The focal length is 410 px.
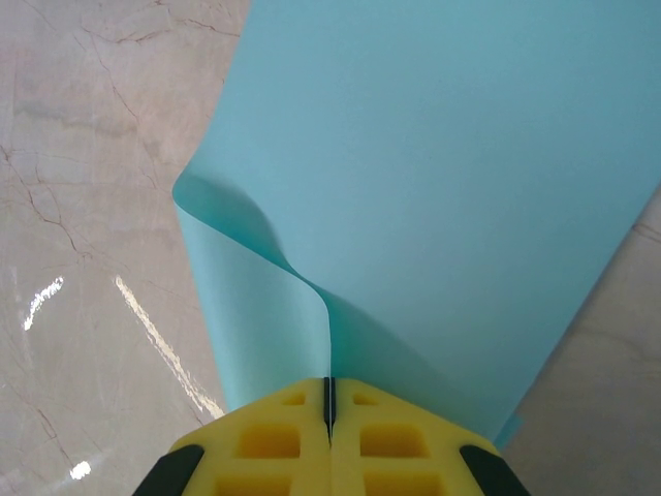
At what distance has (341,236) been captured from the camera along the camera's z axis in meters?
0.09

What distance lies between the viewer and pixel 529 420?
77 millimetres

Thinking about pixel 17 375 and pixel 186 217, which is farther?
pixel 17 375

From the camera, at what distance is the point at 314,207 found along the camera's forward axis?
0.10 metres

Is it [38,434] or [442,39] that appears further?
[38,434]

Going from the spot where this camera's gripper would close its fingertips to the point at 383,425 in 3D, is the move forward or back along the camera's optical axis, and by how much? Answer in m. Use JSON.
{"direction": "back", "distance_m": 0.022}

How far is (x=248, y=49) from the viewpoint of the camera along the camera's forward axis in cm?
10.2

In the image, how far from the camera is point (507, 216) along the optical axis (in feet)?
0.25

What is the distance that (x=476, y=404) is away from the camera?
0.265 feet

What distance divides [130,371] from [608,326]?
127mm

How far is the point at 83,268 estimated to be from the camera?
0.442 feet

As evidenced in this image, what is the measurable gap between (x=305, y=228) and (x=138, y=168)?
6.0 centimetres

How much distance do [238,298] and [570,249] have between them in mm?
74

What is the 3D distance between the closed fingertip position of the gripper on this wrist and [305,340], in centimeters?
1.5

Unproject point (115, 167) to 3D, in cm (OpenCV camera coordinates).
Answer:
(-6.6, -2.5, 12.6)

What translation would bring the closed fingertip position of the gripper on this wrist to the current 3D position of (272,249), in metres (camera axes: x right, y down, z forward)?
(-0.015, -0.035, 0.007)

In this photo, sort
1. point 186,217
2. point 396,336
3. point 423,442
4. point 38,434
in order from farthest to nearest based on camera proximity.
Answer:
point 38,434, point 186,217, point 396,336, point 423,442

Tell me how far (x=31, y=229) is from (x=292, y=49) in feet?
0.39

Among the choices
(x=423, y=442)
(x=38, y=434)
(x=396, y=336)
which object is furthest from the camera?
(x=38, y=434)

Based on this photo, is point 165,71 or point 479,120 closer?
point 479,120

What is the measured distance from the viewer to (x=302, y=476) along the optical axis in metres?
0.06

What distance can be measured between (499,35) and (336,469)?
0.265ft

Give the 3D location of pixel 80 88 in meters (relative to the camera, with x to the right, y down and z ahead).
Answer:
(-0.080, -0.053, 0.131)

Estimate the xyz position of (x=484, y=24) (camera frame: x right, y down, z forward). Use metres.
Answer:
(0.031, -0.043, 0.077)

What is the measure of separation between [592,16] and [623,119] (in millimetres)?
19

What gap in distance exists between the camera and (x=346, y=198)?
0.300ft

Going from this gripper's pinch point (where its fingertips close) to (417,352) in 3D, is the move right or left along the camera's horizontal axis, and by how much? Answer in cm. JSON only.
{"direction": "right", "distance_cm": 1.8}
